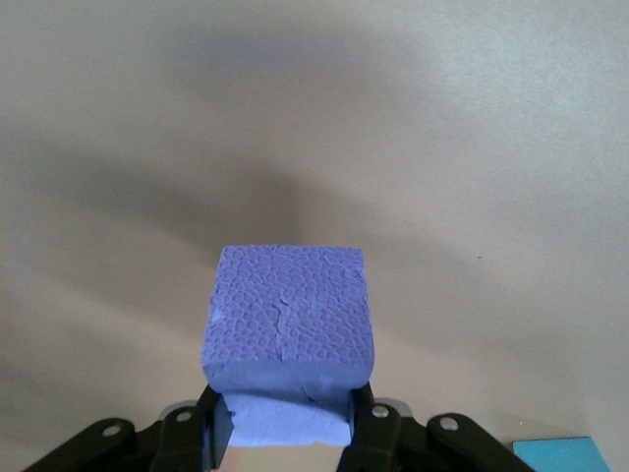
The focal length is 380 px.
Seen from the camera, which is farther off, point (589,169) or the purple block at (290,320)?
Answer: Point (589,169)
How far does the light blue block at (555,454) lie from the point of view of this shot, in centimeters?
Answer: 29.2cm
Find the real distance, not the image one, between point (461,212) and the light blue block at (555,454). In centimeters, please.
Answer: 21.6cm
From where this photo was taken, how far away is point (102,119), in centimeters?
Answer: 23.9cm
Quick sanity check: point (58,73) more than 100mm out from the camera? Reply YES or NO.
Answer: YES
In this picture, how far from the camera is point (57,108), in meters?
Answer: 0.240m
